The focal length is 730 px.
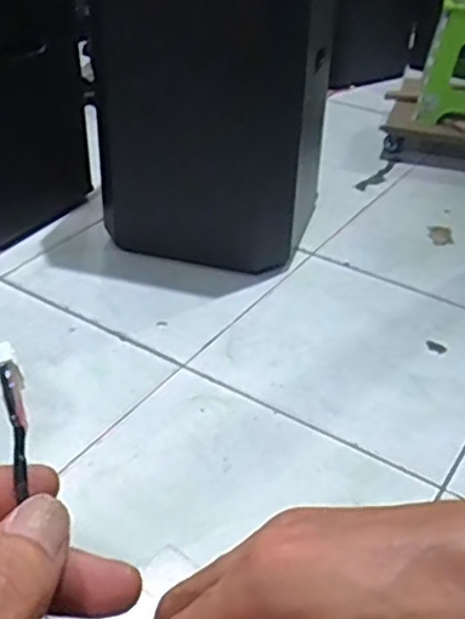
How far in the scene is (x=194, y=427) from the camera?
3.154 ft

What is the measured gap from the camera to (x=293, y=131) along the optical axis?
1.118 metres

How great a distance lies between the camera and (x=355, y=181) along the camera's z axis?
158.2 cm

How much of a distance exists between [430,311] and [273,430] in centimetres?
38.4

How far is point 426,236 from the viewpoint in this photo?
4.494 ft

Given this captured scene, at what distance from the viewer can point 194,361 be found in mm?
1065

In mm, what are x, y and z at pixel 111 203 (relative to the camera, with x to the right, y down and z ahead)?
(-208, -182, 1246)

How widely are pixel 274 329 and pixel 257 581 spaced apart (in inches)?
36.94

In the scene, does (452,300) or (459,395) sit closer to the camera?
(459,395)

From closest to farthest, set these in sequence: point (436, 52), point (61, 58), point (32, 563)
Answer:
point (32, 563) → point (61, 58) → point (436, 52)

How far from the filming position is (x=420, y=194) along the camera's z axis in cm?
149.7

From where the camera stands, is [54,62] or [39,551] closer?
[39,551]

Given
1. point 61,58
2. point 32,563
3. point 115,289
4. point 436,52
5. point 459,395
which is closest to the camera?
point 32,563

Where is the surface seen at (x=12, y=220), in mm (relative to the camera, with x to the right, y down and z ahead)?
(-380, -154, 1259)

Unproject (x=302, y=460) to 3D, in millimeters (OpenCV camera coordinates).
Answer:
(87, 186, 910)

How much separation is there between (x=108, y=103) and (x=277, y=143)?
0.274 m

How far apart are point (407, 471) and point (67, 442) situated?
1.402ft

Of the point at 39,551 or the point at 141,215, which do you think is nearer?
the point at 39,551

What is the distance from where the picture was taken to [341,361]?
1.086 metres

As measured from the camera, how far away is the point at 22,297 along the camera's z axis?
46.23 inches

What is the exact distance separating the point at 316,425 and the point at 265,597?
78.3 cm

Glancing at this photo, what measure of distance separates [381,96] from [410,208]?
41.5 cm

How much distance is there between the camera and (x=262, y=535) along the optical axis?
22.1 centimetres
